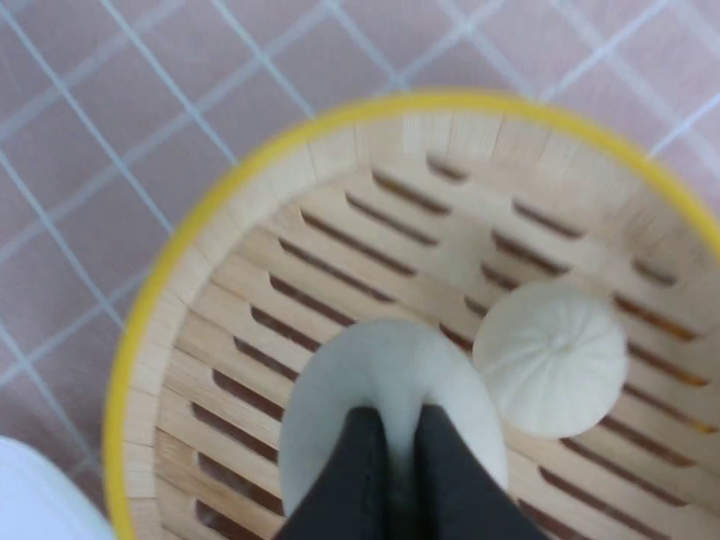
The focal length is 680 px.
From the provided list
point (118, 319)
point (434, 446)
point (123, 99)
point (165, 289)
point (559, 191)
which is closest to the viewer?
point (434, 446)

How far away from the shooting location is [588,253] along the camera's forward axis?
0.861 ft

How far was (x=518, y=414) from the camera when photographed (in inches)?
8.92

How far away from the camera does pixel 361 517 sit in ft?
0.262

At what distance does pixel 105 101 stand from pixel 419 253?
0.551 feet

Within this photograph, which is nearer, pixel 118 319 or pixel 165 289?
pixel 165 289

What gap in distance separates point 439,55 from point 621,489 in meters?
0.202

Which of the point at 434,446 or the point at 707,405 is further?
the point at 707,405

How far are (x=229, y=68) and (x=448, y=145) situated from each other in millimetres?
120

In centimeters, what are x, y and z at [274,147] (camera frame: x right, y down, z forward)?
(-3.0, -4.3, 23.8)

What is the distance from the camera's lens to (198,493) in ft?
0.814

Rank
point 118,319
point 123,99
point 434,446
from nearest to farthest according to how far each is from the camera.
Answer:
point 434,446 < point 118,319 < point 123,99

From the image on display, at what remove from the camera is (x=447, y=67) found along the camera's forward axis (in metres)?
0.317

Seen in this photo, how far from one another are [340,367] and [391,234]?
0.474 ft

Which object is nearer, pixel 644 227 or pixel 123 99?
pixel 644 227

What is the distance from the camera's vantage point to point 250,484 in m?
0.250

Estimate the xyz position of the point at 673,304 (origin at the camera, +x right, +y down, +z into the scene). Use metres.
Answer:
(0.117, 0.013, 0.255)

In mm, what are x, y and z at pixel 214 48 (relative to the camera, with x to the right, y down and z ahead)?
(-68, -105, 325)

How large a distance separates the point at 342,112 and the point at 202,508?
0.152 m

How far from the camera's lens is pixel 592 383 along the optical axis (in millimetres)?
221

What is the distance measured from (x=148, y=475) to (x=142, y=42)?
0.203 metres

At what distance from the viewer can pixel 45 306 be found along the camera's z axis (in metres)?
0.297

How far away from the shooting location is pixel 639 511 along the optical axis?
0.790 ft
